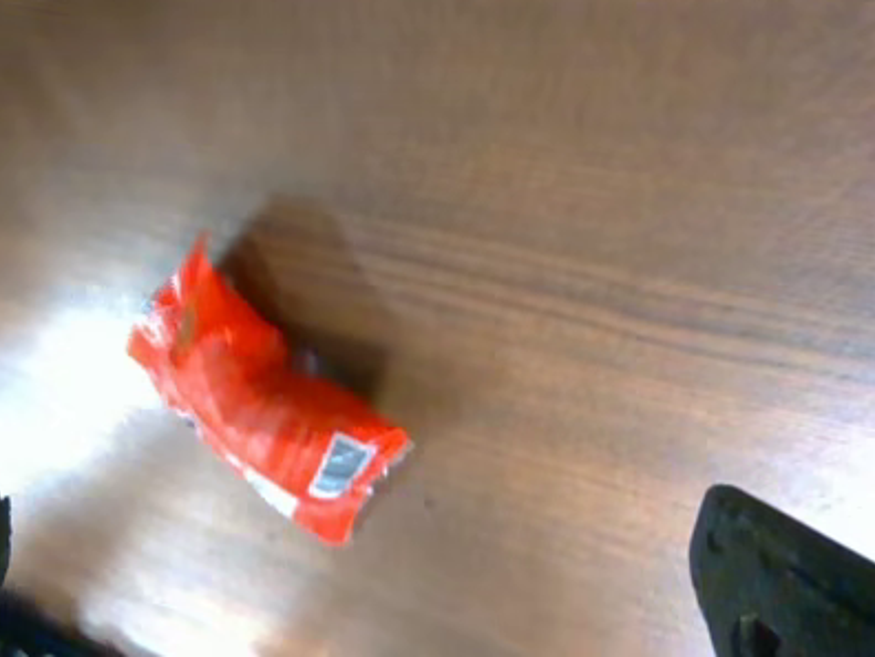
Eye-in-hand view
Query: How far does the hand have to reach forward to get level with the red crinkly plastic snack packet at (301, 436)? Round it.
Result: About 19 centimetres.
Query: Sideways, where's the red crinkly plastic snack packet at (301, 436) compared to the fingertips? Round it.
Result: Left 2 centimetres.
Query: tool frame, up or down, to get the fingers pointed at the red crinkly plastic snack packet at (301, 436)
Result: Down.
